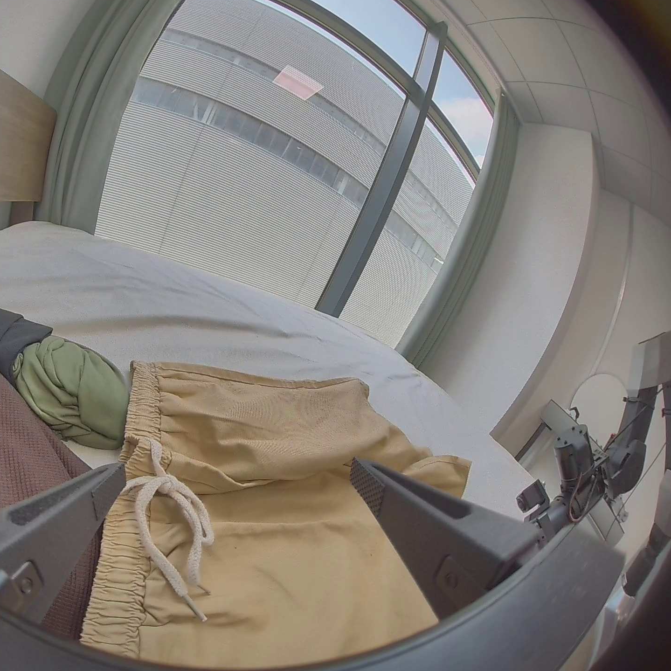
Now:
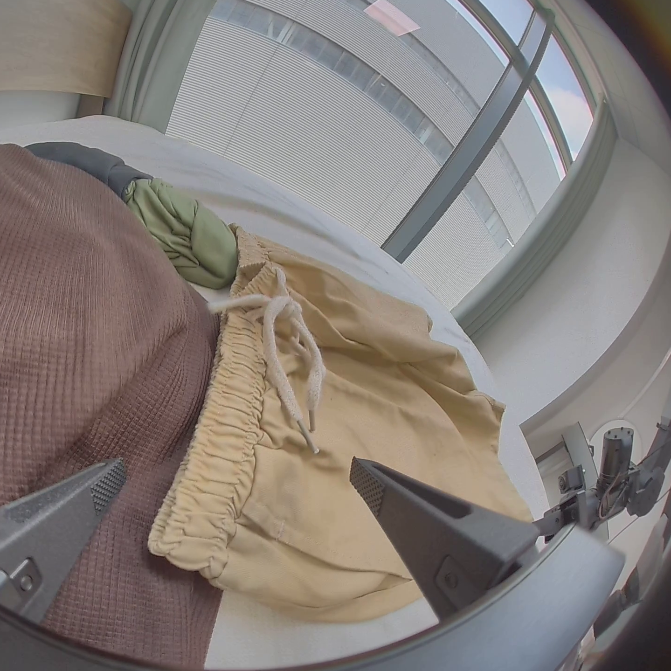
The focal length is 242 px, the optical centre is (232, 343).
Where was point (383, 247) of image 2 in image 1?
[319, 302]
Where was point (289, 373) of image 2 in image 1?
[175, 547]
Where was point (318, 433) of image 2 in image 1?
[215, 594]
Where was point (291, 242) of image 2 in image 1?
[206, 352]
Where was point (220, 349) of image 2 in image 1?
[101, 545]
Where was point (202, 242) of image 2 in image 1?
[89, 410]
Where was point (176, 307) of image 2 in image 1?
hidden
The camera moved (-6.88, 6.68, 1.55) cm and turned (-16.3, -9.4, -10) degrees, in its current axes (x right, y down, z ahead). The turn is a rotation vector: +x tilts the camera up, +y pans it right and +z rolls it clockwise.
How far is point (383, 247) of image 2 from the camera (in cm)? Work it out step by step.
Same point in image 1: (319, 302)
Lens distortion: too large to triangulate
Estimated depth ≈ 124.8 cm
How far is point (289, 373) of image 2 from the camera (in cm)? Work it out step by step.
Same point in image 1: (175, 547)
Lens distortion: too large to triangulate
Estimated depth ≈ 15.0 cm
